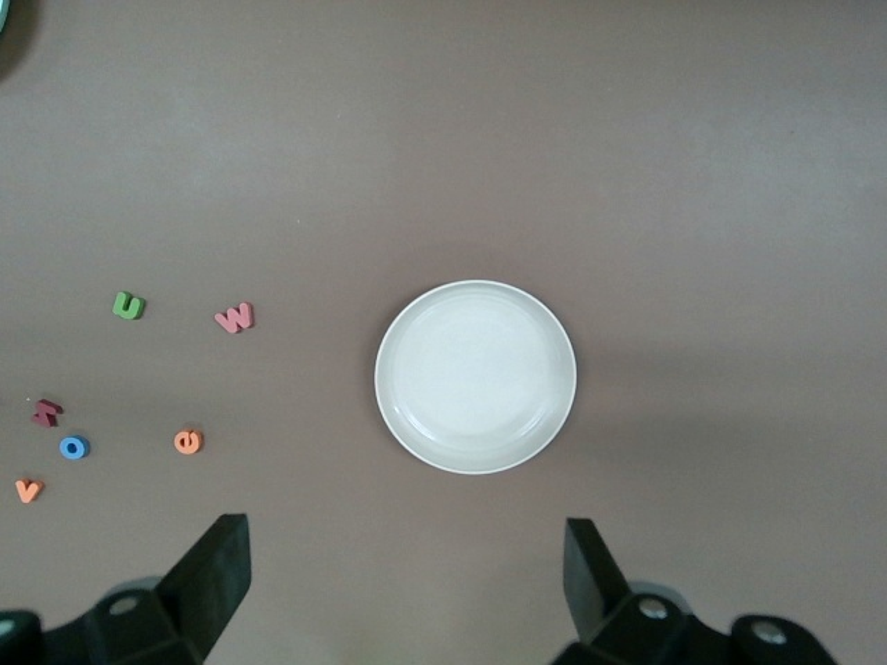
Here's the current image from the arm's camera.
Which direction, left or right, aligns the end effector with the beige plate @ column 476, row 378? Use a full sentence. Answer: From the hand's current position, the beige plate @ column 476, row 378 is to the right.
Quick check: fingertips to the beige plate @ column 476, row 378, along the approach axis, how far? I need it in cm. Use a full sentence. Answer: The approach-axis offset between the TCP and the beige plate @ column 476, row 378 is 38.4 centimeters.
